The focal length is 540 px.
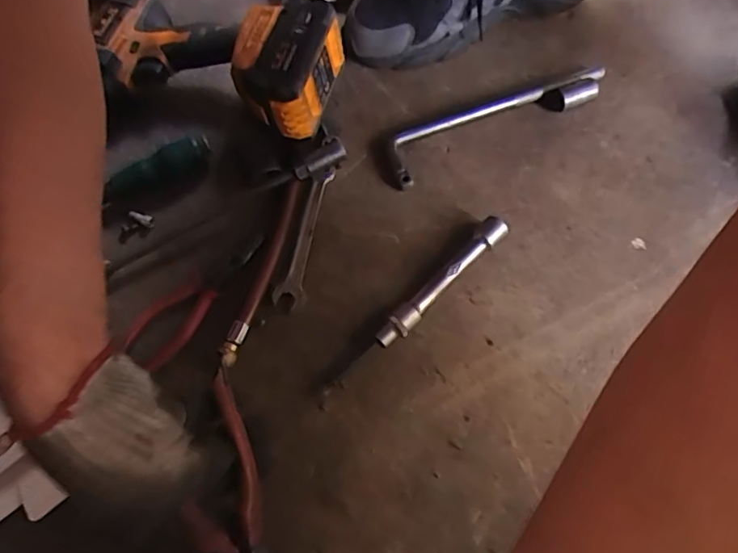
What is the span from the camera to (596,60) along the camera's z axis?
0.56 metres

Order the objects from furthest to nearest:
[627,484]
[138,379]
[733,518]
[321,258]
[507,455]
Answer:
[321,258] > [507,455] > [138,379] > [627,484] > [733,518]

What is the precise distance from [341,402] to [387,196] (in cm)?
18.9

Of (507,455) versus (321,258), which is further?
(321,258)

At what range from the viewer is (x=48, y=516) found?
369 millimetres

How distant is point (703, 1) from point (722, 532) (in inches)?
24.42

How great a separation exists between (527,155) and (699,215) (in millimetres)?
162

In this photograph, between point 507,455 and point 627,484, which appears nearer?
point 627,484

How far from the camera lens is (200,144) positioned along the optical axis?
481mm

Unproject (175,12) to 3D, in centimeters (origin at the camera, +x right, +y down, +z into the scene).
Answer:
(-21.4, -29.3, 57.8)

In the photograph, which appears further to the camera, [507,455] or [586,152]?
[586,152]

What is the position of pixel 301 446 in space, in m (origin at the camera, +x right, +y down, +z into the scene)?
(-0.050, 0.126, 0.403)

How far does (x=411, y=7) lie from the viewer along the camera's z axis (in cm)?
50.8

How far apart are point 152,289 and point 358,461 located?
22.0 cm

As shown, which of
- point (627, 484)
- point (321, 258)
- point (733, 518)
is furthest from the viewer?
point (321, 258)

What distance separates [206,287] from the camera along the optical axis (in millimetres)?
452

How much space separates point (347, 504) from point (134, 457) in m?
0.18

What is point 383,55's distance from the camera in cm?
52.4

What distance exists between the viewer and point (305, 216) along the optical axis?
18.62 inches

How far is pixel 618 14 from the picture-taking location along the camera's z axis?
0.58 meters

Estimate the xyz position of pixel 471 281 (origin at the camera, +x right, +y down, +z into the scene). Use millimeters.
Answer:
(87, 4, 459)

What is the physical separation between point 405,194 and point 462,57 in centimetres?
17.7

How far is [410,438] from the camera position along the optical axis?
411 mm
